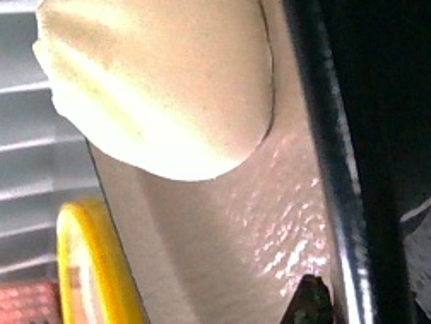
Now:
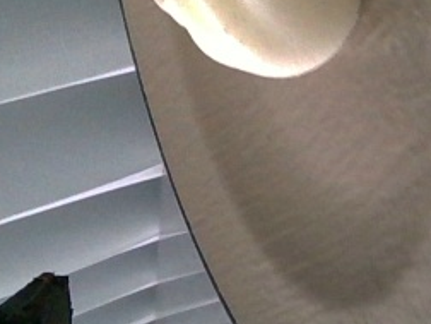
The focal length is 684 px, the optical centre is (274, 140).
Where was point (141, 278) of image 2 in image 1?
[43, 127]
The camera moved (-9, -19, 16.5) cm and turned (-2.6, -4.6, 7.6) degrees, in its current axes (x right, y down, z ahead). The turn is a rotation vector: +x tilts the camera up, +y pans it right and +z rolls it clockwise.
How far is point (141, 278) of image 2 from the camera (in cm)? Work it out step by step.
Same point in image 1: (43, 127)
Lens distortion: small
With the camera's turn undone = (43, 127) rotated by (2.6, 4.6, -7.6) degrees = (101, 123)
Disparity in y = 123 − 278 = -155 px
Pixels from centre = 123 − 140 = -17 px
Depth = (focal length × move down − pixels from centre × move ahead) / disparity = (684 × (-19) − (-17) × 16.5) / (-155) = (-12996 − (-280.5)) / (-155) = -12715.5 / (-155) = 82.0 cm
